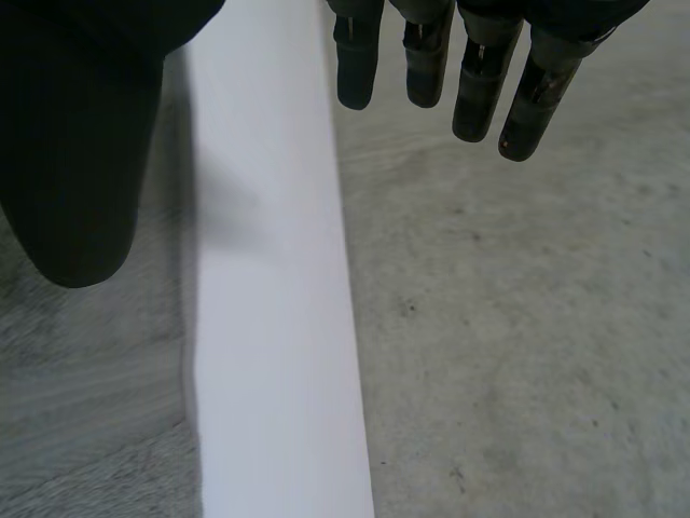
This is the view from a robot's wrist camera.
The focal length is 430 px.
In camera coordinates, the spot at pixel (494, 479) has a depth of 49.0 cm.
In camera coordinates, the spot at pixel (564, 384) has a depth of 47.7 cm.
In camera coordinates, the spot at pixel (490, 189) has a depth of 52.1 cm.
